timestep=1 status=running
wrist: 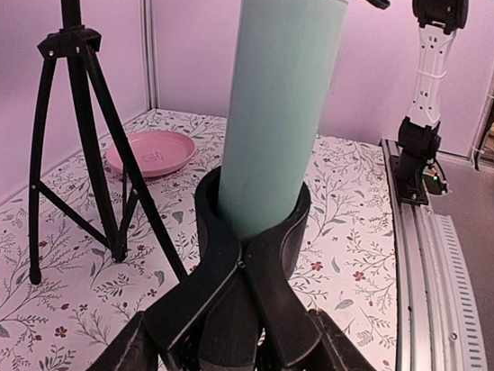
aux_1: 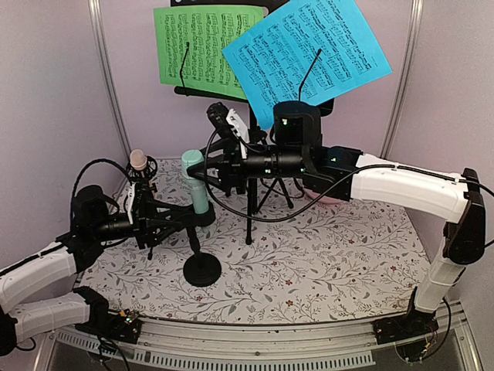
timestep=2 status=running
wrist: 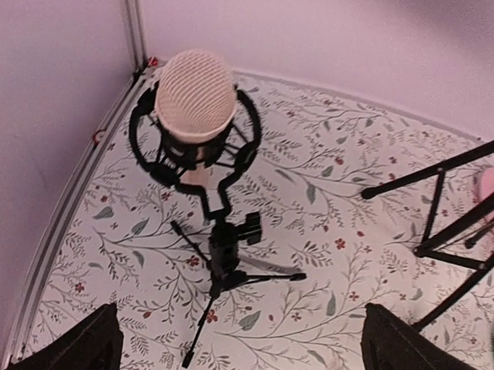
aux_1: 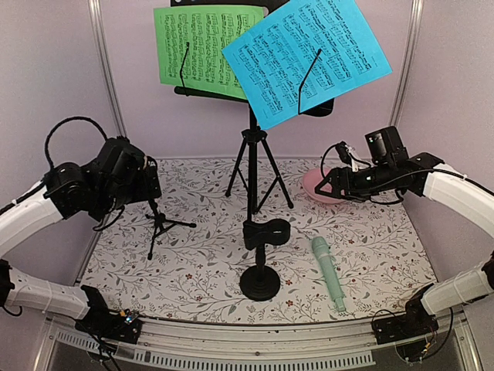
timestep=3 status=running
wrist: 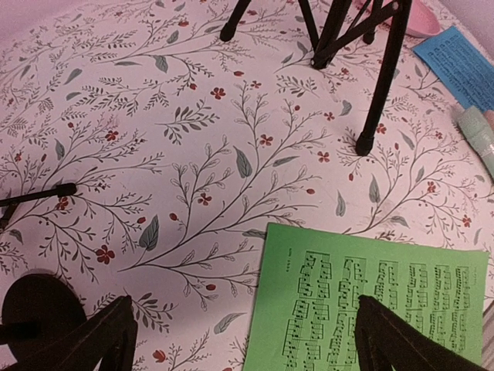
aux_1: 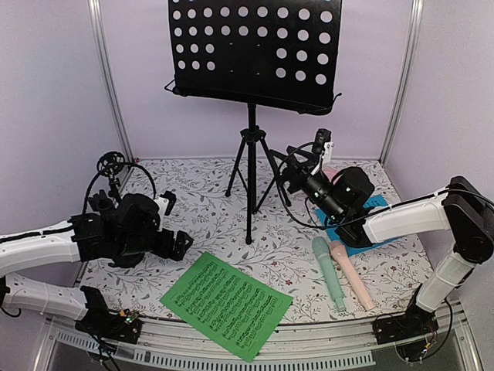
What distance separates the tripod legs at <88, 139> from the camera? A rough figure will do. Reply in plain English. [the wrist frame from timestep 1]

The depth is 0.29 m.

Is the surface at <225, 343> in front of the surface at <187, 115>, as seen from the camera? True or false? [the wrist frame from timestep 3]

True

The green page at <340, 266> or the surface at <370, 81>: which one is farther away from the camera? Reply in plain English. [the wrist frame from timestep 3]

Probably the surface at <370, 81>.

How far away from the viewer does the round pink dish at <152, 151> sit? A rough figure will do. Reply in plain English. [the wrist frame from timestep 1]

0.67 m or so.

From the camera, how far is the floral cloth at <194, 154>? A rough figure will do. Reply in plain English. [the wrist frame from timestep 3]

The depth is 0.26 m.

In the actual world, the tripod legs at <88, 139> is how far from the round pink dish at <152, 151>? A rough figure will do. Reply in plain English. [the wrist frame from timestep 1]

That's roughly 0.38 m.

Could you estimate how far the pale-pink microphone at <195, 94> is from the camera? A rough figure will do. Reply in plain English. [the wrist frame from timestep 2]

0.15 m from the camera.

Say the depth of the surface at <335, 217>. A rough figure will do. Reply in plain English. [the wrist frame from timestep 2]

Maybe 0.42 m.

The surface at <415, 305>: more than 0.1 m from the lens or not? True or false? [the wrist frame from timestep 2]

True

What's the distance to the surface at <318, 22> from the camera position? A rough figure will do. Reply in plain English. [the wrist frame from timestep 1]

Somewhere near 0.07 m.

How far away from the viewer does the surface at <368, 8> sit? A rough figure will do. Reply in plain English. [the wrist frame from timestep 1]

It's roughly 0.64 m from the lens.

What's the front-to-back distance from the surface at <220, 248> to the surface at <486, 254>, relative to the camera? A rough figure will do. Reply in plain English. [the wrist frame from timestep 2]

Estimated 0.22 m.

